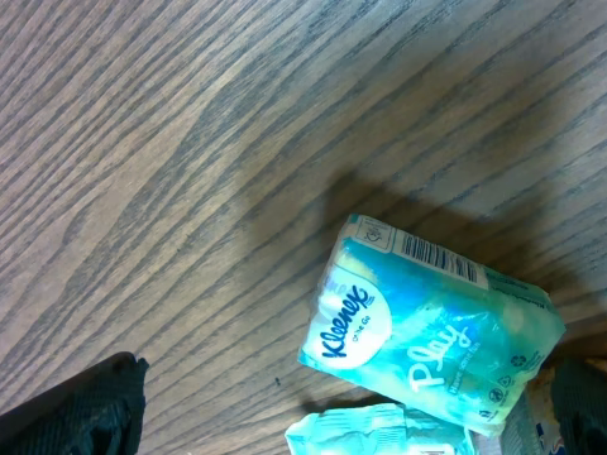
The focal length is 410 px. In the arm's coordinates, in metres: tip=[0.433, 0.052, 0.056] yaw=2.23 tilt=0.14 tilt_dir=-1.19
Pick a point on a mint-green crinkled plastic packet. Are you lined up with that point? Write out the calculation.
Mint-green crinkled plastic packet: pixel (433, 330)
Spot straight below the gripper: (372, 297)
Gap right in the image: about 0.018 m
Gap up in the image: about -0.010 m
Image right, in the arm's axes = (cos(yaw), sin(yaw)) = (cos(2.23), sin(2.23)) = (-0.612, 0.790)
Image up, in the arm's axes = (-sin(yaw), cos(yaw)) = (-0.790, -0.612)
Move = gap right * image right + gap up * image up = 0.018 * (-0.612, 0.790) + (-0.010) * (-0.790, -0.612) = (-0.003, 0.020) m
Goal = tip + move = (0.433, 0.052) + (-0.003, 0.020) = (0.430, 0.072) m
Distance to move = sqrt((-0.003)^2 + 0.020^2) = 0.02022 m
Lined up (within 0.02 m)? 0.02022 >= 0.02, so no
